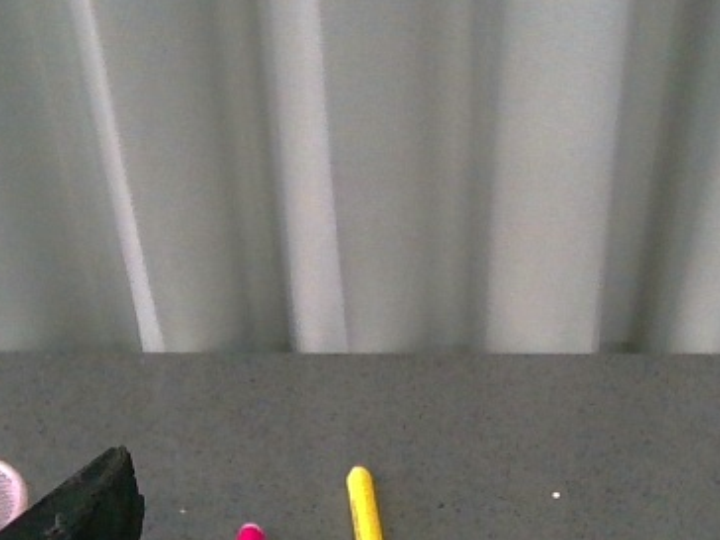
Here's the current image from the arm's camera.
The camera depth at the point at (493, 28) is 0.55 m.
The range from the camera to the point at (277, 238) is 0.64 m.
The depth of the point at (273, 48) exceeds that of the point at (70, 485) by 0.46 m.
